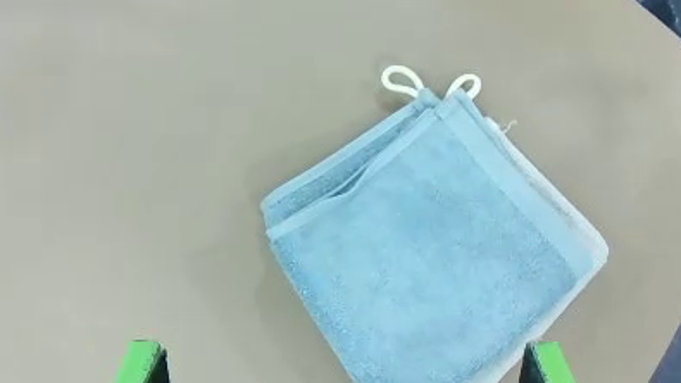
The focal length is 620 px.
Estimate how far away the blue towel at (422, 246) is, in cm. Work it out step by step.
Physical span ≈ 17.9 cm
Edges: (351, 142), (498, 357)
Apparent span = sqrt((498 - 351)^2 + (357 - 142)^2) = 260 px
Distance from the camera = focal length * physical span / apparent span = 620 * 17.9 / 260 = 42.7 cm
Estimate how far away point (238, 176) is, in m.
0.451
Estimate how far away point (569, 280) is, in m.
0.410
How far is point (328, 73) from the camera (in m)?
0.466
